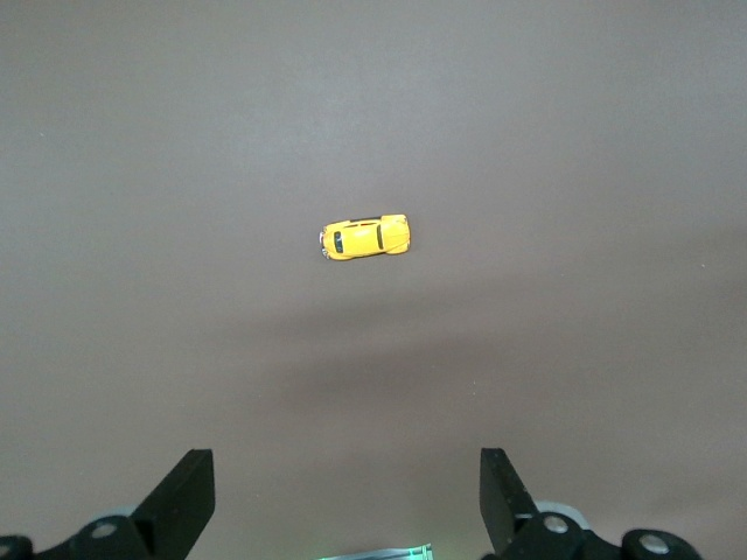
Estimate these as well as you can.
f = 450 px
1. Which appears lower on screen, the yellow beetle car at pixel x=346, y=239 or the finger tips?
the finger tips
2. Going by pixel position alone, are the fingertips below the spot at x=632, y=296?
yes
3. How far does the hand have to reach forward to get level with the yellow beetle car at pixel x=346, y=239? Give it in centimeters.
38.3
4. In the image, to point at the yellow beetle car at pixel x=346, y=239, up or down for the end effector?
up
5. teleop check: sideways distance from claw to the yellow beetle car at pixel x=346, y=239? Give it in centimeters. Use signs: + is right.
-2.7
